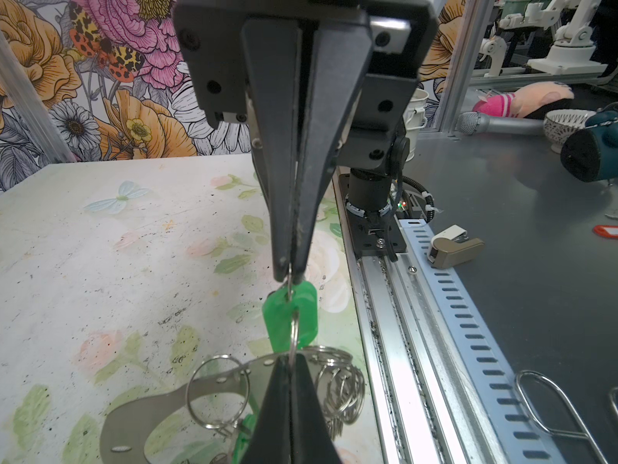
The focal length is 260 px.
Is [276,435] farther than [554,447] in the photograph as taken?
No

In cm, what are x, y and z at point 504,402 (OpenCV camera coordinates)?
(16.9, 13.8, 24.2)

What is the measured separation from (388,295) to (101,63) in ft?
2.54

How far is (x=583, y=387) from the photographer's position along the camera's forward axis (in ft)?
0.82

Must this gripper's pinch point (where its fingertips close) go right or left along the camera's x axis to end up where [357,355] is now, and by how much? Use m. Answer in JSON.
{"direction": "right", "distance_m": 0.055}

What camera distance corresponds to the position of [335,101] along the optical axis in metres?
0.09

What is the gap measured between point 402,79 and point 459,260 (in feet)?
0.96

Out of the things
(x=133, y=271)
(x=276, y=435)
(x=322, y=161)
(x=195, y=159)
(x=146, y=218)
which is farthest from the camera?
(x=195, y=159)

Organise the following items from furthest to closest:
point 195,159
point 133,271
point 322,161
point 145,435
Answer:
point 195,159 → point 133,271 → point 145,435 → point 322,161

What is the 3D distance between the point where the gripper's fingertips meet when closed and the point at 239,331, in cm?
21.3

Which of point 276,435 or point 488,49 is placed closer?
point 276,435

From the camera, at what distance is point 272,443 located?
0.06 m

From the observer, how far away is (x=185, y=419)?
0.23 meters

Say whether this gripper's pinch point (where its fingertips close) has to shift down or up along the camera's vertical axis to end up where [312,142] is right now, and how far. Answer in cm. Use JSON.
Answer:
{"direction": "up", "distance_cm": 7.7}

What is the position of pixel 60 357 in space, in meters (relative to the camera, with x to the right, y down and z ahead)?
(-0.271, 0.128, 0.270)

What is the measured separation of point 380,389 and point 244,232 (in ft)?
0.89

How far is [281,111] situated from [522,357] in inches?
12.53

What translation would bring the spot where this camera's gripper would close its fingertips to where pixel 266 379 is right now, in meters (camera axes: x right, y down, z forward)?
(-0.017, 0.026, 0.044)

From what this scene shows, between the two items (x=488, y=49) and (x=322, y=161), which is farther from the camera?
(x=488, y=49)

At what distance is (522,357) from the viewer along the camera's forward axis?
26.9 centimetres

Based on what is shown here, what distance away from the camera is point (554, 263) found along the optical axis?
35.2cm

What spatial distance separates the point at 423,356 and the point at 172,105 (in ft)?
2.36

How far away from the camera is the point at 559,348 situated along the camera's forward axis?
27.4 cm

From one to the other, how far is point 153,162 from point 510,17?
116.6cm

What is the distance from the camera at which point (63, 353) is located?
10.72 inches

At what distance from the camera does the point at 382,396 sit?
9.71 inches

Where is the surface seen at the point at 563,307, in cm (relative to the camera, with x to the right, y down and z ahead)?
(27.8, 7.7, 30.7)
